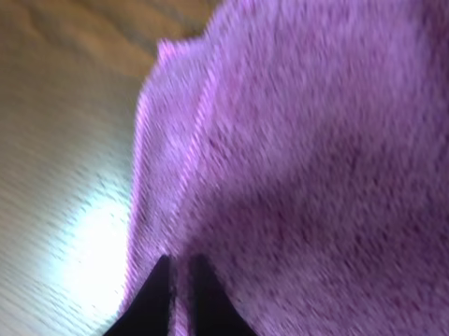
Quick check: fingertips to the purple cloth at (309, 135), along the approach axis, how far? Report lengths in cm. Leave out the unit. 2.9
What two moves in the plane perpendicular to the gripper's axis would put the TCP in line with the purple cloth at (309, 135)? Report lengths in cm. Leave out the unit. Count left and up as positive. (-4.5, 3.7)
